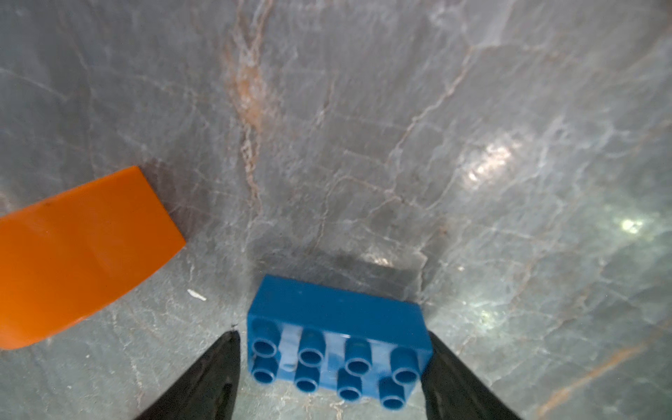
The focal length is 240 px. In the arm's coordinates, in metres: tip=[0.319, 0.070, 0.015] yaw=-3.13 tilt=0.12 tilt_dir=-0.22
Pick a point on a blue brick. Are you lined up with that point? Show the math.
Blue brick: pixel (337, 312)
Going straight down, the gripper lands at: (330, 343)
Offset right in the image ≈ 0.003 m
Offset up in the image ≈ 0.020 m
Image right, in the arm's axes = (cos(yaw), sin(yaw)) = (cos(-3.13), sin(-3.13)) = (-1.000, -0.012)
Image up, in the arm's axes = (-sin(yaw), cos(yaw)) = (0.012, -1.000)
Move = offset right · image right + offset up · image up = 0.003 · (-1.000, -0.012) + 0.020 · (0.012, -1.000) = (-0.003, -0.020) m
Target = tip + move = (0.319, 0.070) + (-0.003, -0.020) = (0.316, 0.050) m
Distance to move = √((-0.003)² + (-0.020)²) = 0.02022 m
Lined up (within 0.02 m)? 0.02022 ≥ 0.02, so no
